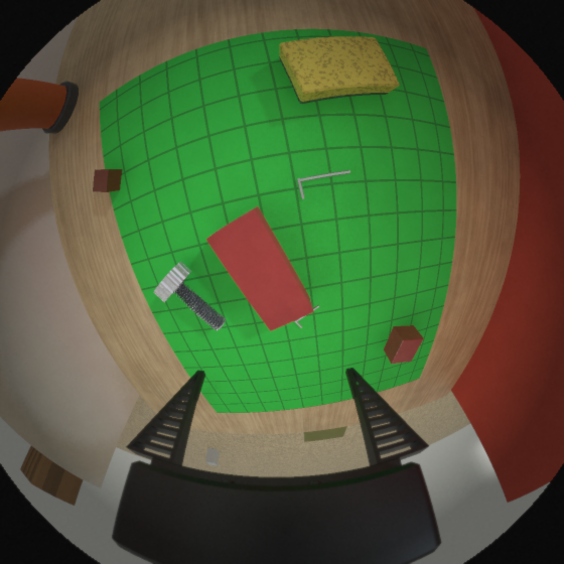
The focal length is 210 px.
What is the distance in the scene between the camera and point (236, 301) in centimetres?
25.3

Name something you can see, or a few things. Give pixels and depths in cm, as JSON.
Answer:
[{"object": "bolt", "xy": [188, 295], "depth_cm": 21.5}, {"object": "sponge", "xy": [336, 67], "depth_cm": 11.5}, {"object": "block", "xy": [261, 269], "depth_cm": 19.9}, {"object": "cube", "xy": [107, 180], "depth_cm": 15.5}, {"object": "hex key", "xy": [317, 177], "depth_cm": 18.9}]

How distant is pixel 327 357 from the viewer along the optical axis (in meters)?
0.30

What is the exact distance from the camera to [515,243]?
0.756ft

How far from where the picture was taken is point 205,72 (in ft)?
0.43

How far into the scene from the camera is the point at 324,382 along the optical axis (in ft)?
1.07

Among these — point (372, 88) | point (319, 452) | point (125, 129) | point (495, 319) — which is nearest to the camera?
point (372, 88)

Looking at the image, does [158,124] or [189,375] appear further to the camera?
[189,375]

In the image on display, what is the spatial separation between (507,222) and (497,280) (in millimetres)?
117

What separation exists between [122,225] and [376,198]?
0.31 meters

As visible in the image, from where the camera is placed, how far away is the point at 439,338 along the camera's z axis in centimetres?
30.1

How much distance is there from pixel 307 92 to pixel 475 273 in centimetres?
36.1

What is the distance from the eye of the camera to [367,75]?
0.380ft

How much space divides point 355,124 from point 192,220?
0.20 m

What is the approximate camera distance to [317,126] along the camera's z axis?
0.551 feet

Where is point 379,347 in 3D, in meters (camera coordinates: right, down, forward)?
(0.155, 0.105, 0.296)

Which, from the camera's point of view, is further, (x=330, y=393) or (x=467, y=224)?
(x=330, y=393)

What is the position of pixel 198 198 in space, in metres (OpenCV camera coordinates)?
(-0.089, -0.089, 0.198)
